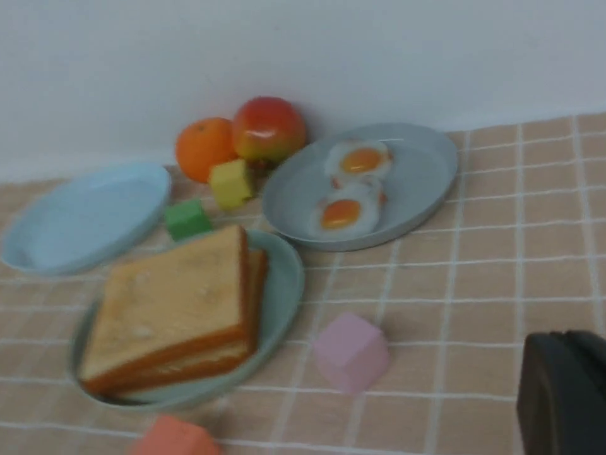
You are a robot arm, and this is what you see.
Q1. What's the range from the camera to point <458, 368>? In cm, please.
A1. about 35.9 centimetres

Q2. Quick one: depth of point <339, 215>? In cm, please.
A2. about 50.2 centimetres

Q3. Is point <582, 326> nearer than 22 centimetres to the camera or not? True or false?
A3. false

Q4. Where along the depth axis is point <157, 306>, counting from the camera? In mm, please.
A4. about 429 millimetres

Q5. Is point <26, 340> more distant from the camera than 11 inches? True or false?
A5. true

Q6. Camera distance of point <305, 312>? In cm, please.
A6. about 44.0 centimetres

